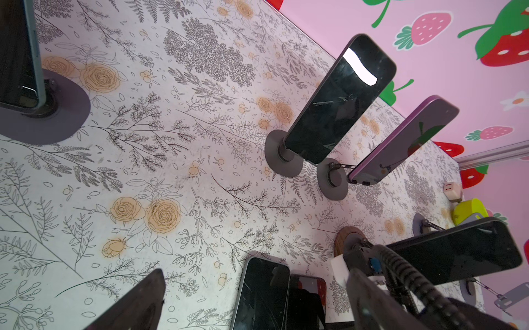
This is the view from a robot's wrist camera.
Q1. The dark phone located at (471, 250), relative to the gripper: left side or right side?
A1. right

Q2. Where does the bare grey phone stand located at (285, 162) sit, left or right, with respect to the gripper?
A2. right

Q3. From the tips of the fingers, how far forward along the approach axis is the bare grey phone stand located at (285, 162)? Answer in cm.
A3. 24.2cm

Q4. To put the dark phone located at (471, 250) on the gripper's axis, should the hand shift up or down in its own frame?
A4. down

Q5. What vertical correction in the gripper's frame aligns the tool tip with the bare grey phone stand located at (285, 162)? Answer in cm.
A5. down 4.5cm

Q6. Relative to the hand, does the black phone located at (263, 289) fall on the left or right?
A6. right

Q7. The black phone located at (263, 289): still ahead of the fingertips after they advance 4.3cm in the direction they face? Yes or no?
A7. yes

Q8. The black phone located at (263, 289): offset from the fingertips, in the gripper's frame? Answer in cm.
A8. right 1.1cm, then down 15.9cm, then forward 9.8cm

